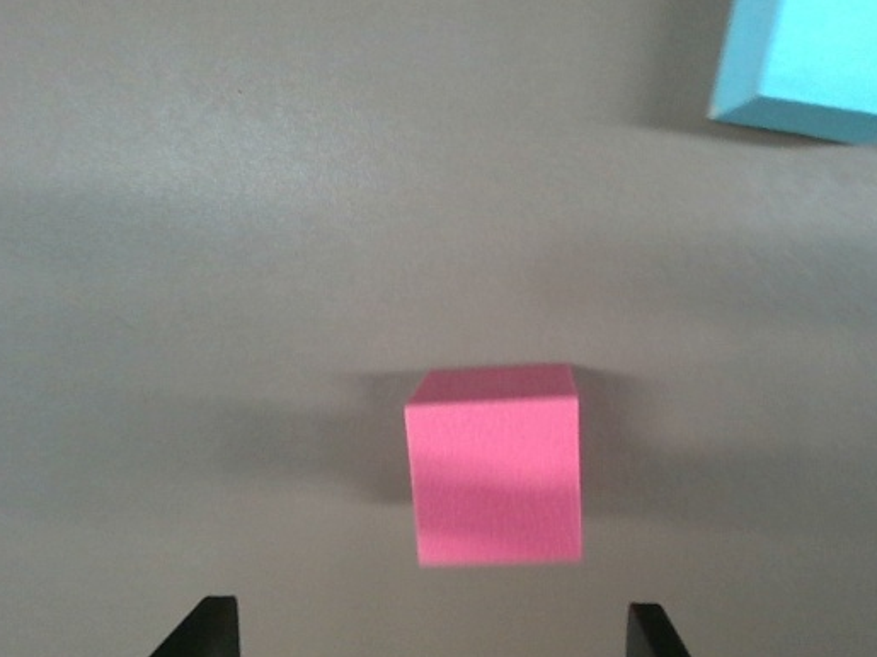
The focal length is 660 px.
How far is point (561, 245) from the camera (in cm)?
26.6
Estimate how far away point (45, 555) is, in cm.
31.8
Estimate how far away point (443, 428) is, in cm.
22.6
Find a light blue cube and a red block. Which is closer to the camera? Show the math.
Light blue cube: at (855, 46), depth ≈ 18.9 cm
Red block: at (494, 463), depth ≈ 22.8 cm
Compare the depths: 18.9 < 22.8
Closer: light blue cube
